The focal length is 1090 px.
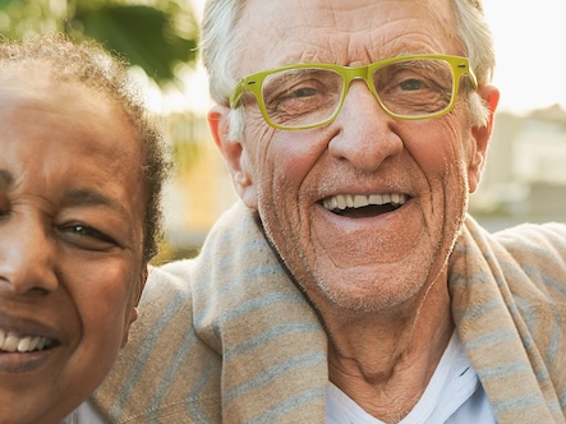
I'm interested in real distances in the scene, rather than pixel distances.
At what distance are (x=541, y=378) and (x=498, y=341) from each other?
121 mm

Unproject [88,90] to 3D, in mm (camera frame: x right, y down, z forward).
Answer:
(-325, -205, 1858)

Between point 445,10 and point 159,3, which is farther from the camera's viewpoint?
point 159,3

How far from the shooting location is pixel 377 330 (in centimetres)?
235

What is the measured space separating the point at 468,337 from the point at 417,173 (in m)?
0.38

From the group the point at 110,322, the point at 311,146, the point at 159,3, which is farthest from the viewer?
the point at 159,3

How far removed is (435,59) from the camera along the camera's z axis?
7.40 feet

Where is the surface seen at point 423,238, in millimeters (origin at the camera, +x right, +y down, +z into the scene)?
(290, 54, 2245)

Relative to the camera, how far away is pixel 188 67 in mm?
7486

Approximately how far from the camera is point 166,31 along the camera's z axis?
7.55 meters

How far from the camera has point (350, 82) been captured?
223 centimetres

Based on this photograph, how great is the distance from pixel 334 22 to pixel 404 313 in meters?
0.63

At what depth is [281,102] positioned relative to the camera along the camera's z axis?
7.46 ft

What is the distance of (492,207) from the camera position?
38.5 ft

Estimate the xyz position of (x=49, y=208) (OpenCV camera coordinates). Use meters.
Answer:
(-0.37, -0.01, 1.75)

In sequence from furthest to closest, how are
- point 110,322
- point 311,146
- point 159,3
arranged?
1. point 159,3
2. point 311,146
3. point 110,322

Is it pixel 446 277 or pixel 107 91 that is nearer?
pixel 107 91

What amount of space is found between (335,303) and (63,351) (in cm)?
66

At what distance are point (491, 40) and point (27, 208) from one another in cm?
117

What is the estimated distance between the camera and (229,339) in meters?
2.27

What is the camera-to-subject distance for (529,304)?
2.43 meters

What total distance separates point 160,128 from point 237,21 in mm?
385

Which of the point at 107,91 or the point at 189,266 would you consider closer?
the point at 107,91
